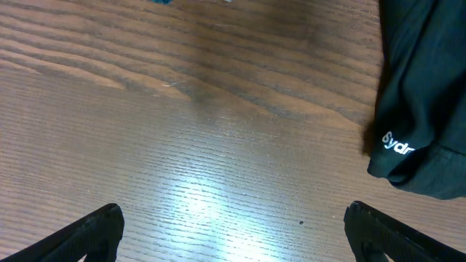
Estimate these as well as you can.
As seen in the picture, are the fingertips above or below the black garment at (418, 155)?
Below.
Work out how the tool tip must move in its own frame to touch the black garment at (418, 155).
14.7 centimetres to the right, 2.7 centimetres down, 8.9 centimetres forward.
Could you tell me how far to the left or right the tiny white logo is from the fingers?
12.8 centimetres to the right.
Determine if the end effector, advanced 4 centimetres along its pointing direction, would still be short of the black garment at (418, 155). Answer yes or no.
Yes.
